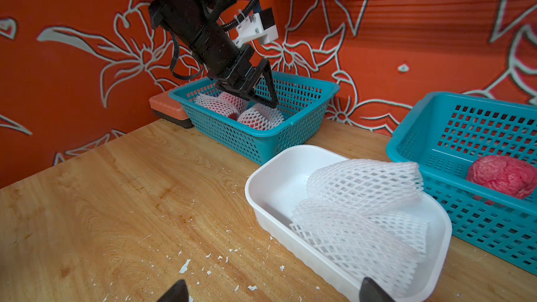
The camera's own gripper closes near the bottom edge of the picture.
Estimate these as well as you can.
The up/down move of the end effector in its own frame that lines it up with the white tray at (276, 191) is 9.9 cm down.
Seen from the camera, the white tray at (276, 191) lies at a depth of 36.3 cm.
